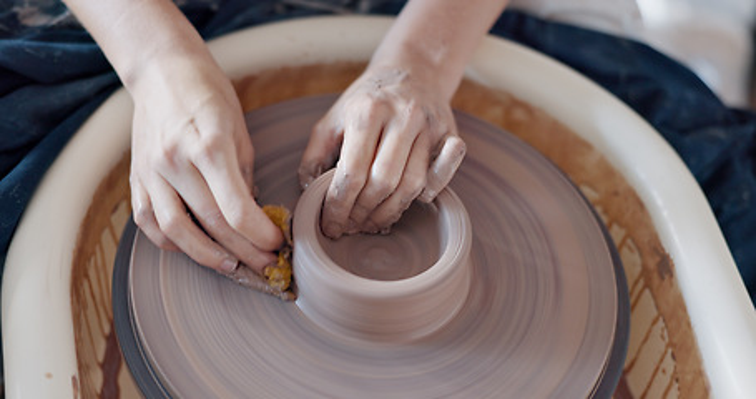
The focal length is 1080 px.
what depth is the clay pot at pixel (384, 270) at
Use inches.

30.1

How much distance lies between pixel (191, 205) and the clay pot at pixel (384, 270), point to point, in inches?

5.7

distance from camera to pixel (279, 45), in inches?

36.5

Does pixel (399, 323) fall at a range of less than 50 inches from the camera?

yep

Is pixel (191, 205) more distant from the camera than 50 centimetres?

yep

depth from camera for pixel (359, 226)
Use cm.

77.2

